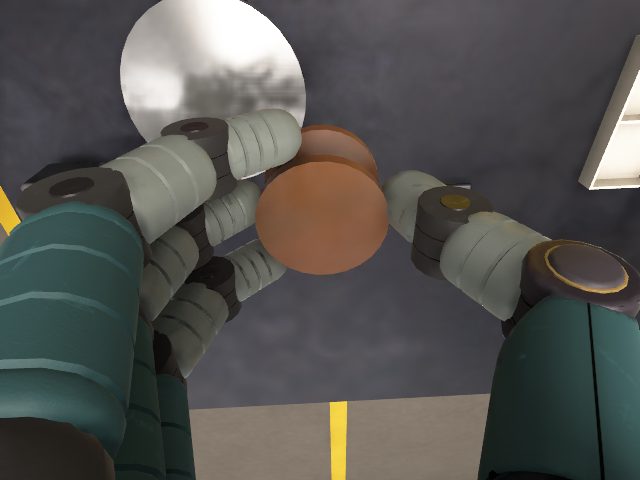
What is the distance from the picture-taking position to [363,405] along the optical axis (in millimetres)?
2258

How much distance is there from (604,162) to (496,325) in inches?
11.36

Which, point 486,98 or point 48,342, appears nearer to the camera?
point 48,342

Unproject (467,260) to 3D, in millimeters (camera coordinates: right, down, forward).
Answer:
(56, 8, 147)

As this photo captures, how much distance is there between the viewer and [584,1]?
36.2 cm

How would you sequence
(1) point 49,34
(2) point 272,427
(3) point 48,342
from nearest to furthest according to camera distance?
(3) point 48,342
(1) point 49,34
(2) point 272,427

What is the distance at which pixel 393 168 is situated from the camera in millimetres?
454

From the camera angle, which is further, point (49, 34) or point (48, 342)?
point (49, 34)

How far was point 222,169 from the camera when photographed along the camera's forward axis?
15.2cm

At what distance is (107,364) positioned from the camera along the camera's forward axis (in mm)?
70

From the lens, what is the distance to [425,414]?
234.2cm

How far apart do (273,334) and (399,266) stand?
23.0cm

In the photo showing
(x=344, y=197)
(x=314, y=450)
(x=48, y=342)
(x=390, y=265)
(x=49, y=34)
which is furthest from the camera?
(x=314, y=450)

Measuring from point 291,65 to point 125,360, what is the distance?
348 mm

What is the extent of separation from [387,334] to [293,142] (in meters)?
0.512

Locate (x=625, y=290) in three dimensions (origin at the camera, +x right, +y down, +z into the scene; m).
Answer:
(0.092, 0.015, 0.116)

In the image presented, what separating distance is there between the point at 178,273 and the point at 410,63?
0.336 m

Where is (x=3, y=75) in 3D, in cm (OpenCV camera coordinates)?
(-31.2, -16.2, 37.9)

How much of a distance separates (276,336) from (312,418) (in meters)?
1.934

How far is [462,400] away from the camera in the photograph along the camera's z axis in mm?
2269

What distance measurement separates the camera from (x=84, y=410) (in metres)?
0.061

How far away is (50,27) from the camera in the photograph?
0.357 meters

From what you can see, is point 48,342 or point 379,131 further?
point 379,131
